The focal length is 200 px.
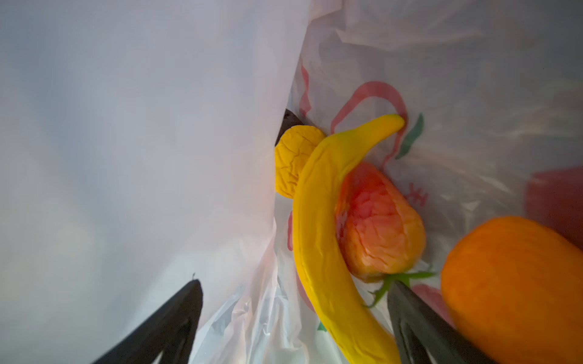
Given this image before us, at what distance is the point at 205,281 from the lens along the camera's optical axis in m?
0.24

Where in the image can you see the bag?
(126, 158)

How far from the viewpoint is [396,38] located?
0.395 ft

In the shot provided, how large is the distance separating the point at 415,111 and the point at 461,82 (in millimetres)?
24

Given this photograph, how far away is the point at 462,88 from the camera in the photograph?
0.10 meters

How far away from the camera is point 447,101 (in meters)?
0.10

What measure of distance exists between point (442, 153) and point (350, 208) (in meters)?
0.06

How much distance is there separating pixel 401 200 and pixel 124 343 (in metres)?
0.13

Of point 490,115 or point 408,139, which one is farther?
point 408,139

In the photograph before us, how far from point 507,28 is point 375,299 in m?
0.14

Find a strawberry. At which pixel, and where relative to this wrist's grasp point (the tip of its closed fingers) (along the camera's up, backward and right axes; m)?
(382, 220), offset (0.029, -0.015, 0.047)

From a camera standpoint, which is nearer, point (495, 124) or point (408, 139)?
point (495, 124)

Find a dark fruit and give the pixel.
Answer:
[288,121]

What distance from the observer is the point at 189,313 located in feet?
0.28

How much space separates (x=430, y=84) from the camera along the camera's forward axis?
0.11m

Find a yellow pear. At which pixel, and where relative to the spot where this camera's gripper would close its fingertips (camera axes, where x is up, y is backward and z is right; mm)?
(293, 158), offset (65, -72, 0)

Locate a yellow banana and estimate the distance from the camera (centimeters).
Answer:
[322,220], 11.2 centimeters

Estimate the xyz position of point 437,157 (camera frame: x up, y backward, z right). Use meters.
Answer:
(0.010, -0.111, 0.078)

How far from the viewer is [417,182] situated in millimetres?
123

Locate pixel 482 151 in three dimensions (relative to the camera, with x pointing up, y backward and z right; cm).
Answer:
(1.1, -9.4, 8.6)

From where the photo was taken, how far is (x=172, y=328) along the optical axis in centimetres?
7.4

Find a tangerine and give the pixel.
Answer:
(511, 284)

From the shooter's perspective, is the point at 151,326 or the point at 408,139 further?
the point at 408,139
